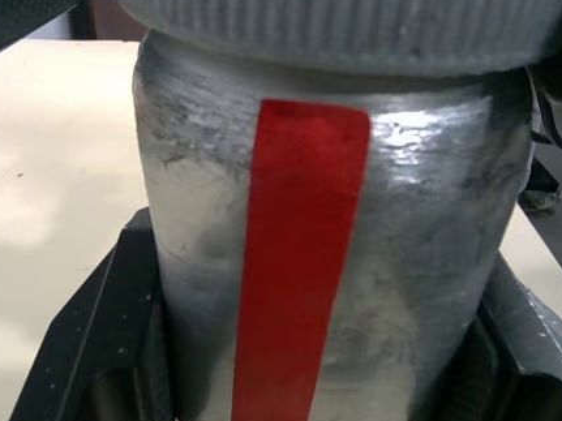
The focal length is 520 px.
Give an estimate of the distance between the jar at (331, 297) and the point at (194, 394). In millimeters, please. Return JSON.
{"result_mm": 26}
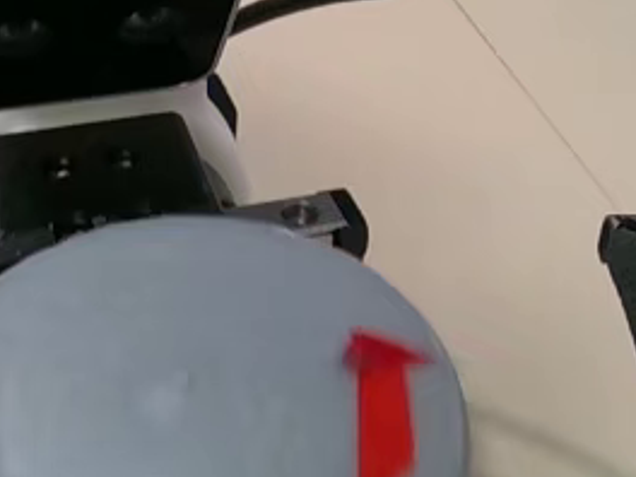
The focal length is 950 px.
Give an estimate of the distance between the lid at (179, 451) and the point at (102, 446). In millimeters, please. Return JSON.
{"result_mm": 6}
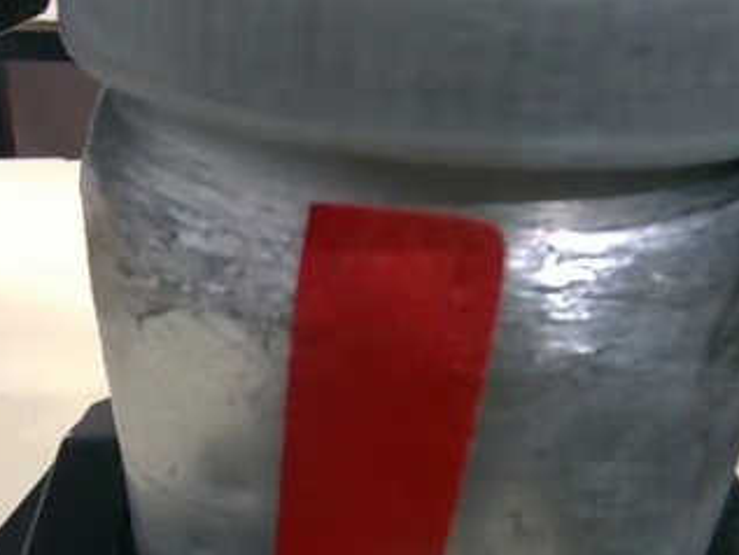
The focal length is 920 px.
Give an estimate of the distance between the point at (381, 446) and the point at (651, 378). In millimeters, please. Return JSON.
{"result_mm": 17}
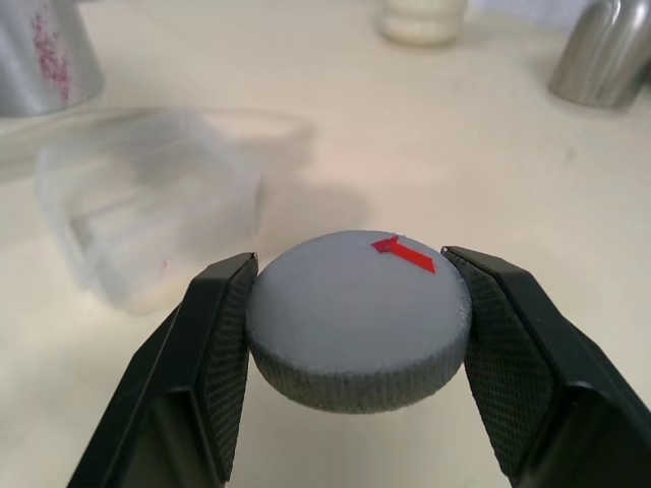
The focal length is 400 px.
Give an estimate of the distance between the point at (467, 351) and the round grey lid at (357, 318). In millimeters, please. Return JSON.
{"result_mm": 27}
